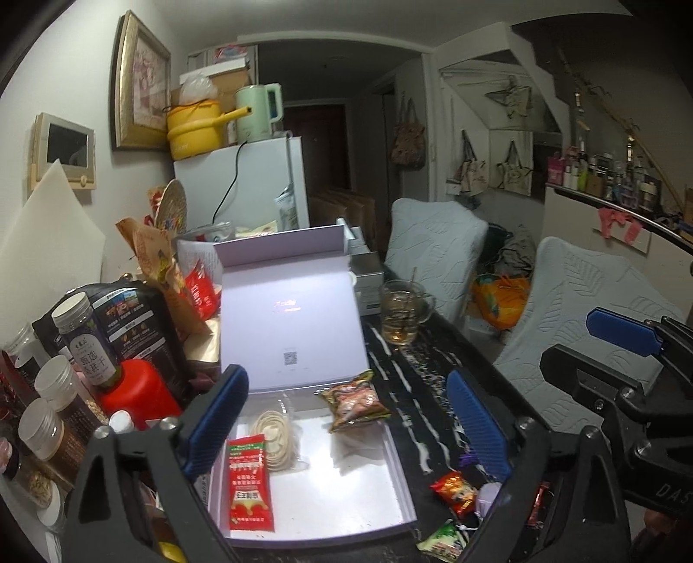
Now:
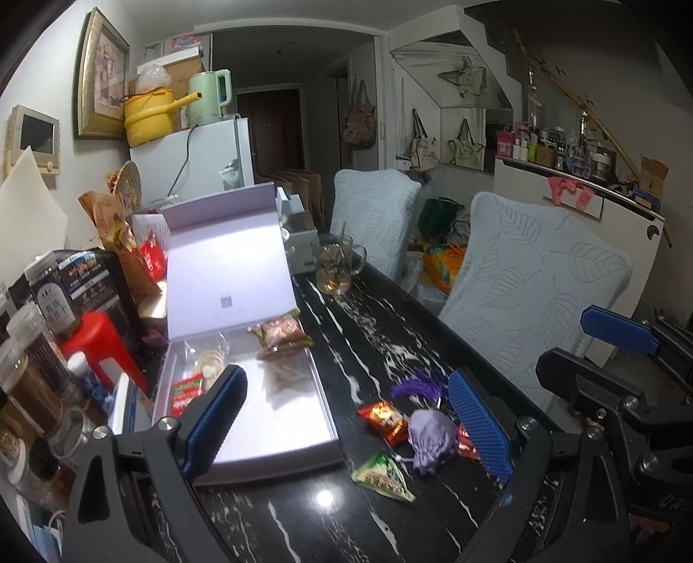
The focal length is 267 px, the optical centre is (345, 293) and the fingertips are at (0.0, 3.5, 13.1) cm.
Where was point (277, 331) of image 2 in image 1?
[353, 403]
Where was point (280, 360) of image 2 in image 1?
[352, 430]
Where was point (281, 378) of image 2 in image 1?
[350, 445]
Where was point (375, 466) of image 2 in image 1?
[442, 537]
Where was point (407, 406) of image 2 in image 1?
[475, 477]
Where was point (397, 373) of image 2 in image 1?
[465, 440]
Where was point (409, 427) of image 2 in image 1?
[478, 500]
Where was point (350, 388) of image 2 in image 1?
[419, 456]
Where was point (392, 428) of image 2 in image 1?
[462, 502]
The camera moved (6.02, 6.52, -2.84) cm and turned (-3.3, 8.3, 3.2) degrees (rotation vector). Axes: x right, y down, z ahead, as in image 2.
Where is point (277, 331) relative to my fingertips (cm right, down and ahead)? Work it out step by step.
In image 1: (353, 403)
Lens distortion: too large to triangulate
Depth ≈ 33.3 cm
Right of the camera ≈ -8.7 cm
Down from the camera ≈ 5.0 cm
Offset = (right, down, depth) - fingertips = (-8.7, 5.0, 33.3) - (0.0, 3.5, 13.1) = (-8.7, 1.5, 20.2) cm
Between the fingers? no
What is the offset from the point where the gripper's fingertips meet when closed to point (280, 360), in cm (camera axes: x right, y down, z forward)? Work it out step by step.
In image 1: (352, 430)
Lens distortion: too large to triangulate
Depth ≈ 33.6 cm
Right of the camera ≈ -8.5 cm
Down from the camera ≈ 8.9 cm
Offset = (right, down, depth) - fingertips = (-8.5, 8.9, 33.6) - (0.0, 3.5, 13.1) = (-8.5, 5.4, 20.5) cm
Between the fingers? no
